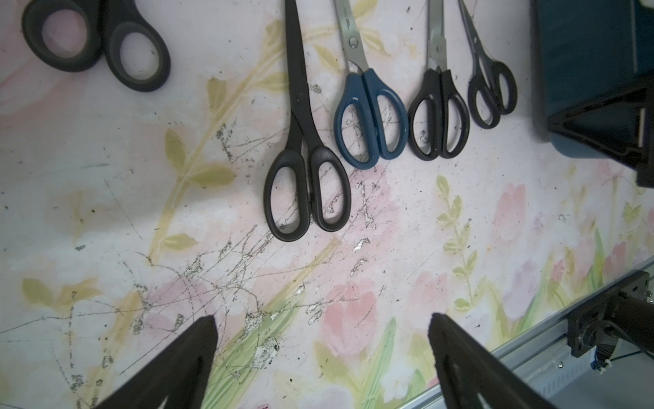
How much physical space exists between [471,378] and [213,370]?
188 millimetres

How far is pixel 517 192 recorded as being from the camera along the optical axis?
26.7cm

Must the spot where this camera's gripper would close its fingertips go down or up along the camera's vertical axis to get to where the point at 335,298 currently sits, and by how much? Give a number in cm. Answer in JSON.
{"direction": "down", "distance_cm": 3.4}

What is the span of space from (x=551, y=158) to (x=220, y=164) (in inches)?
14.52

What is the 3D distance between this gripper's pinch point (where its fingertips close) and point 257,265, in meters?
0.101

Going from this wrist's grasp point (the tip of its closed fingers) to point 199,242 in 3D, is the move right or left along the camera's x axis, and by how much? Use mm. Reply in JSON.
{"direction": "left", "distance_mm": 89}

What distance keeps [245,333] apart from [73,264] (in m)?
0.121

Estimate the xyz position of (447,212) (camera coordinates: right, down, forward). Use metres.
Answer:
(0.129, 0.013, 0.237)

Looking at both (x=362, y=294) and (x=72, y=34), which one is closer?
(x=72, y=34)

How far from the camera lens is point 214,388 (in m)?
0.185

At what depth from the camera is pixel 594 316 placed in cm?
34.1

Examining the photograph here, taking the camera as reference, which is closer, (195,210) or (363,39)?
(195,210)

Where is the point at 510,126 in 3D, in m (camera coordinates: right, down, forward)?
(0.204, -0.073, 0.248)

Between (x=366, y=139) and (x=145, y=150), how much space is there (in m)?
0.160

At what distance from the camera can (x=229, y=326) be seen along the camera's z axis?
18.2cm

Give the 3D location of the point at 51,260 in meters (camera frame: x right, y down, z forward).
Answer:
(-0.167, 0.035, 0.141)

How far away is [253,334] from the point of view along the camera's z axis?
0.189m

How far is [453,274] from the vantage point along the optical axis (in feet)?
0.826

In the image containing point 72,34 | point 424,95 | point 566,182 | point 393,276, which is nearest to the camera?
point 72,34

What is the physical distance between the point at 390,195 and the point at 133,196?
197mm

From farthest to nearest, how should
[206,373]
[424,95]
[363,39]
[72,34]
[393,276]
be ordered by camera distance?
1. [393,276]
2. [424,95]
3. [363,39]
4. [72,34]
5. [206,373]

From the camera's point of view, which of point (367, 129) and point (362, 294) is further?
point (362, 294)

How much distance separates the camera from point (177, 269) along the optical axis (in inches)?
6.46

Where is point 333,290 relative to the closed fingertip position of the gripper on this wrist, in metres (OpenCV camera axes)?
(0.009, 0.027, 0.112)

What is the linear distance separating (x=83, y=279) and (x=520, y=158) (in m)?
0.406

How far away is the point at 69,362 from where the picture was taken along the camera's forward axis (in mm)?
151

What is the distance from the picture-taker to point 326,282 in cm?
20.4
